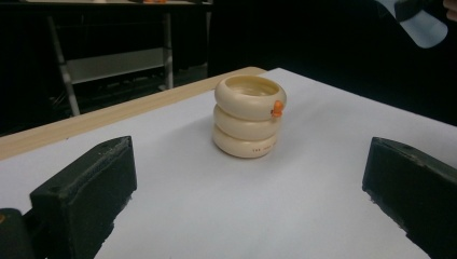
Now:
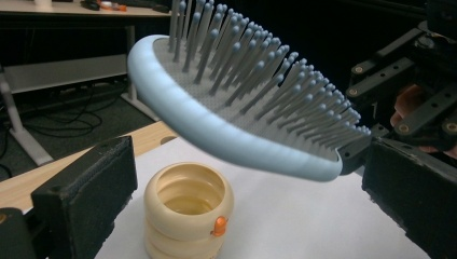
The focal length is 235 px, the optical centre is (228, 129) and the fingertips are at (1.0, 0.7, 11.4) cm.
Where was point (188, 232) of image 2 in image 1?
[252, 110]
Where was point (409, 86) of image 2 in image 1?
out of view
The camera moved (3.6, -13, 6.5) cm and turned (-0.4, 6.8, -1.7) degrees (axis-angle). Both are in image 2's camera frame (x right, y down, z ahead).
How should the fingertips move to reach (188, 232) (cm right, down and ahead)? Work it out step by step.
In image 1: (252, 110)
Lens distortion: small
Without the rotation = (252, 110) rotated by (0.4, -6.8, 1.7) degrees = (225, 109)
Parallax in y = 109 − 232 = -123 px
Pixels from centre = 109 − 129 = -20 px
Depth = (focal length × move down − pixels from centre × move ahead) ÷ parallax = (235 × (-13) − (-20) × 6.5) ÷ (-123) = (-3055 − (-130)) ÷ (-123) = -2925 ÷ (-123) = 23.8 cm
Right of the camera = (x − centre x) × depth ÷ focal length = (188 − 228) × 23.8 ÷ 235 = -4.1 cm
Down from the camera = (y − centre y) × depth ÷ focal length = (232 − 129) × 23.8 ÷ 235 = 10.4 cm
Offset = (right, down, depth) − fingertips = (-4.1, 10.4, 23.8) − (1.0, 0.7, 11.4) = (-5.1, 9.7, 12.4) cm
Between the fingers? no
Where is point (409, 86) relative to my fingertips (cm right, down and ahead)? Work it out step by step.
In image 1: out of view, so can't triangulate
Depth by eye ≈ 17.3 cm
Right of the camera ≈ 13.5 cm
Down from the camera ≈ -3.2 cm
Offset = (right, down, depth) − fingertips = (13.5, -3.2, 17.3) − (1.0, 0.7, 11.4) = (12.5, -3.9, 5.9) cm
Between the fingers? no
